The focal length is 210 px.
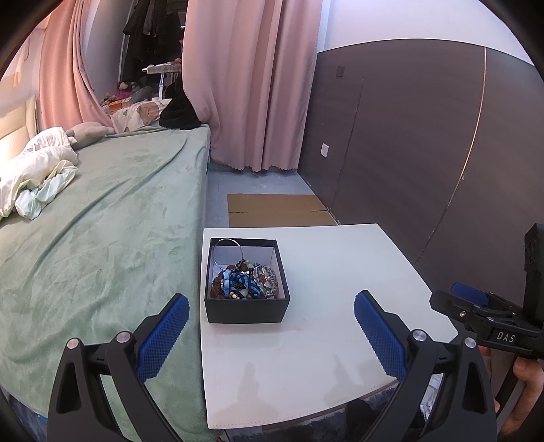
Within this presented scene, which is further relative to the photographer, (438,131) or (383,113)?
(383,113)

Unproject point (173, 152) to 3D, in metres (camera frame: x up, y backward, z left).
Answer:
(0.356, -0.809, 0.435)

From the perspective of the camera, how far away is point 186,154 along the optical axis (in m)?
0.813

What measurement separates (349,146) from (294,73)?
31.00 inches

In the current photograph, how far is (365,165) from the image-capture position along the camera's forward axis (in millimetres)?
1019

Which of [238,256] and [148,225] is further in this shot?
[148,225]

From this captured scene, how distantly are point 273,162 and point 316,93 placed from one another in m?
0.724

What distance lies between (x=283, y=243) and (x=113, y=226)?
0.396 meters

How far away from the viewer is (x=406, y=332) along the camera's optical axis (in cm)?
6.4

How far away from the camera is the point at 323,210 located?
1451 mm

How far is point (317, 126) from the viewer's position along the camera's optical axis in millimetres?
1477

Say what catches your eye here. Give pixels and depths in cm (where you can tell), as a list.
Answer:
- black open box (247, 311): 25.1 cm
- green blanket (85, 238)
- dark panelled wall (425, 153): 62.6 cm
- thin silver hoop (228, 250)
- white table (323, 357): 24.1 cm

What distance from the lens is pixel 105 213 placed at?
41.8cm

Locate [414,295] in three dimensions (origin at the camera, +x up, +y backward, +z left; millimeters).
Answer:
(-126, -336, -287)

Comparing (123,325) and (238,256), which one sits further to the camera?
(238,256)

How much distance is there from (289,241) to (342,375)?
0.280m

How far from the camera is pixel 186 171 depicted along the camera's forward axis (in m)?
0.674

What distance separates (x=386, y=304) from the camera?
0.320m
